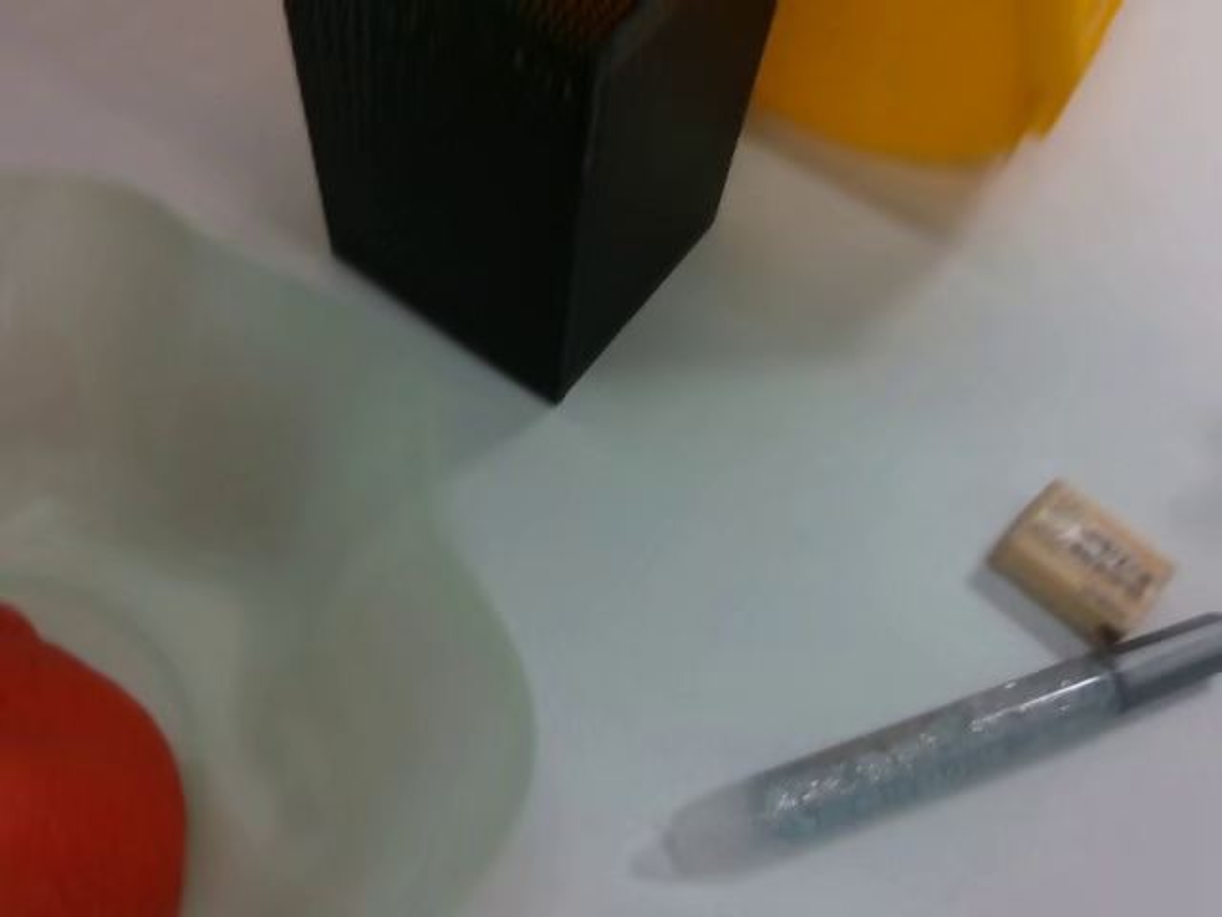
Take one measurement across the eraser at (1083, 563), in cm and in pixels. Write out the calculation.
Physical size ≈ 2.6 cm
Opposite edges: (1046, 612), (1116, 521)
Size in the image = √((1116 - 1046)² + (612 - 521)²) = 115 px
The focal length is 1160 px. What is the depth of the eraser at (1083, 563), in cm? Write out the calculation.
Depth = focal length × physical size / size in the image = 1160 × 2.6 / 115 = 26.2 cm
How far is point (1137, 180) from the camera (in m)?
0.33
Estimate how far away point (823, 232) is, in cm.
31.0
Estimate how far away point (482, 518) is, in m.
0.27
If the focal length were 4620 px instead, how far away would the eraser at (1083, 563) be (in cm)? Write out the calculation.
Depth = focal length × physical size / size in the image = 4620 × 2.6 / 115 = 104.5 cm
